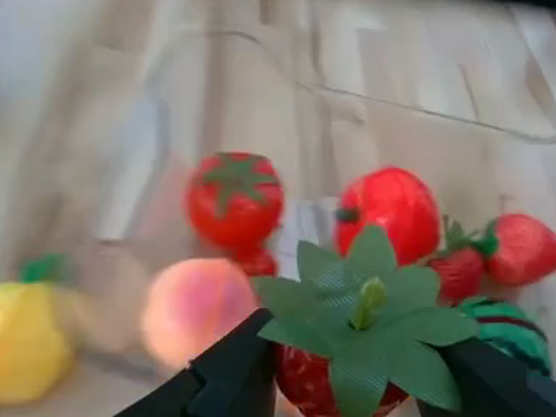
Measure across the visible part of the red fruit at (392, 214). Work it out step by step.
Physical span ≈ 5.4 cm
Edge pixels: (340, 205), (438, 222)
Span in pixels = √((438 − 340)² + (222 − 205)²) = 99 px
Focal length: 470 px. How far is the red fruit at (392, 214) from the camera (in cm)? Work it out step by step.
Distance = focal length × physical span / span in pixels = 470 × 5.4 / 99 = 25.6 cm
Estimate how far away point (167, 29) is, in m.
0.381
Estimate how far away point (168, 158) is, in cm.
31.0
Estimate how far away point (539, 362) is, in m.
0.207
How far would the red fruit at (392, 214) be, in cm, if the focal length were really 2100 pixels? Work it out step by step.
Distance = focal length × physical span / span in pixels = 2100 × 5.4 / 99 = 114.5 cm
